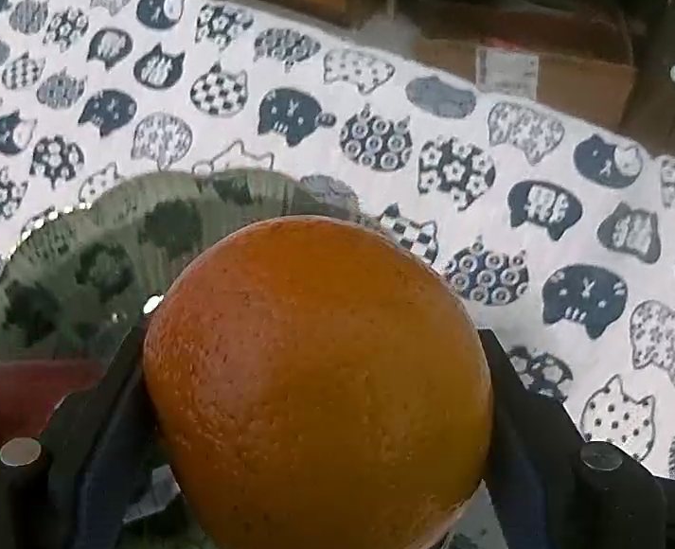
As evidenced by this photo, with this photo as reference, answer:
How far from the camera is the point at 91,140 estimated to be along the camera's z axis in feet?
1.135

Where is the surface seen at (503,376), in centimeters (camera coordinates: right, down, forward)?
(3.0, 1.9, 10.1)

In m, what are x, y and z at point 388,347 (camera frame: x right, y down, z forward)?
(0.007, 0.010, 0.081)

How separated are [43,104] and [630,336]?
15.25 inches

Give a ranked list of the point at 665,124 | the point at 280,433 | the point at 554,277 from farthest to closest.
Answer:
1. the point at 665,124
2. the point at 554,277
3. the point at 280,433

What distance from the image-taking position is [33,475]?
72 mm

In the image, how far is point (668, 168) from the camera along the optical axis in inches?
10.75

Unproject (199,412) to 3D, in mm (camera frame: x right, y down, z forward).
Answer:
(-21, 21, 86)

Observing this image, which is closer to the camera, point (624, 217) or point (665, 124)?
point (624, 217)

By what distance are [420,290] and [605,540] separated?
4.6 centimetres

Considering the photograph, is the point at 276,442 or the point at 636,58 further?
the point at 636,58

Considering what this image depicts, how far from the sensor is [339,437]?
7.8 centimetres

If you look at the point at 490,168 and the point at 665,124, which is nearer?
the point at 490,168

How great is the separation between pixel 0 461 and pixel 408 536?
6.2cm

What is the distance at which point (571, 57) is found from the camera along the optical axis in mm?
611

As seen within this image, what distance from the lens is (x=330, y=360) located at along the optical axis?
3.15 inches

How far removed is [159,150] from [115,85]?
6.7 cm

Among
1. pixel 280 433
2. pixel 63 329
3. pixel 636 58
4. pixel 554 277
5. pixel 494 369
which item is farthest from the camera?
pixel 636 58

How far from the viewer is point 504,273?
0.277 meters

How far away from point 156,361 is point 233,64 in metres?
0.288

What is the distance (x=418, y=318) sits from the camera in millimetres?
85

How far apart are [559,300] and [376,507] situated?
202mm

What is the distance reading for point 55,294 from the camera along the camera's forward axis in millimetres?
305
